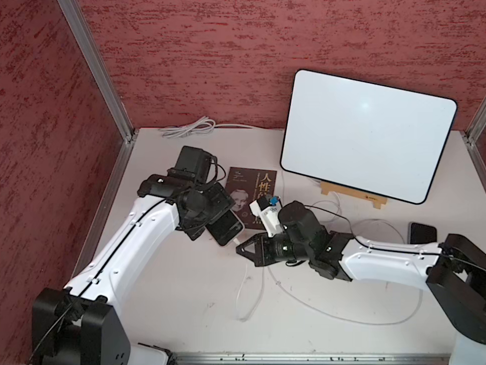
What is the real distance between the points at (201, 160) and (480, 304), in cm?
49.7
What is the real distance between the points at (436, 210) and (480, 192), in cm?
17.0
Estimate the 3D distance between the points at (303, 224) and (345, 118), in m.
0.364
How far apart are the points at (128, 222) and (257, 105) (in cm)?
73.9
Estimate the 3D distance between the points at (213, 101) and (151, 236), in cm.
72.8
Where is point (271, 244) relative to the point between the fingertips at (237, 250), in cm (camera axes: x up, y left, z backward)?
3.1, -8.0, 7.2
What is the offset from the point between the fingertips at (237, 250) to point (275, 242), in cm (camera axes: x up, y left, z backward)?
3.4, -8.9, 7.4
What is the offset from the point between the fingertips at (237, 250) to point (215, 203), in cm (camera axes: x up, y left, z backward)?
11.5, 3.8, 6.8
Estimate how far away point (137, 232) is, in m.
0.507
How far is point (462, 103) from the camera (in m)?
1.182
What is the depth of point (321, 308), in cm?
86.1
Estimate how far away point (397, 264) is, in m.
0.549
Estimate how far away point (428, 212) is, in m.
1.038
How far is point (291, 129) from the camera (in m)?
1.013
